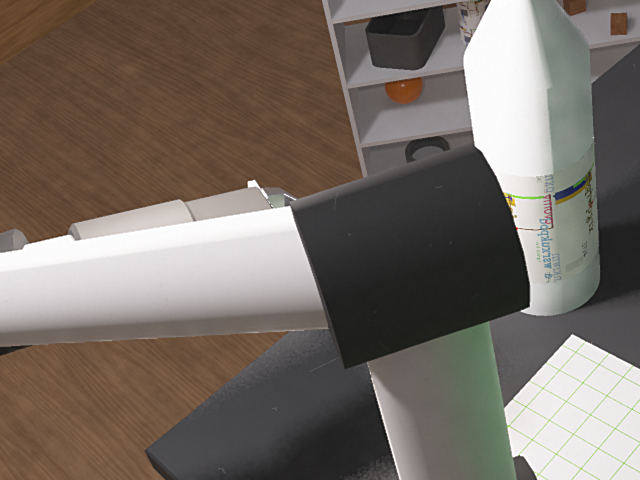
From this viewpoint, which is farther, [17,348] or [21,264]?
[17,348]

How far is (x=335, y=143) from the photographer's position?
2.647 meters

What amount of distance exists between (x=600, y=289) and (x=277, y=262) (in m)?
0.517

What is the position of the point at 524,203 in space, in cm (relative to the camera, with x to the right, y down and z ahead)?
(15.3, -2.7, 86.9)

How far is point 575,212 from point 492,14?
0.176m

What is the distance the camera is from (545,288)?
931 millimetres

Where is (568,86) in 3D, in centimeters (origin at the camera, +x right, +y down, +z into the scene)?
(17.1, -10.5, 79.9)

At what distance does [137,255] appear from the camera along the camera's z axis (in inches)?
23.17

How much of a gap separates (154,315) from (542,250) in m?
0.409

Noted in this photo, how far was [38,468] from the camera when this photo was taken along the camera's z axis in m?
2.153

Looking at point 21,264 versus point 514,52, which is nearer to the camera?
point 21,264

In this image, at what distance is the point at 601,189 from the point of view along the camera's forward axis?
41.12 inches

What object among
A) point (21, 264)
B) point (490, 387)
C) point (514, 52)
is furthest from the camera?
point (514, 52)

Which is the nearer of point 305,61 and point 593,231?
point 593,231

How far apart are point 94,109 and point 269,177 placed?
58.9 centimetres

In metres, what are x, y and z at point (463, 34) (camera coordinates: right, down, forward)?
(0.278, -0.399, 2.257)

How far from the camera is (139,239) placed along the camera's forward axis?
0.600 metres

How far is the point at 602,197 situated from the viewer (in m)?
1.037

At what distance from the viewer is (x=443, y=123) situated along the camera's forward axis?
7.762 ft

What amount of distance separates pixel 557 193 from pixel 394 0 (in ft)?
4.489

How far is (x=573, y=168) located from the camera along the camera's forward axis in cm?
85.1

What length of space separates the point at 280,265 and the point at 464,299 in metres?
0.087

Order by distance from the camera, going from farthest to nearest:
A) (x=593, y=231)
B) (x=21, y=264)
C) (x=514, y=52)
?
1. (x=593, y=231)
2. (x=514, y=52)
3. (x=21, y=264)
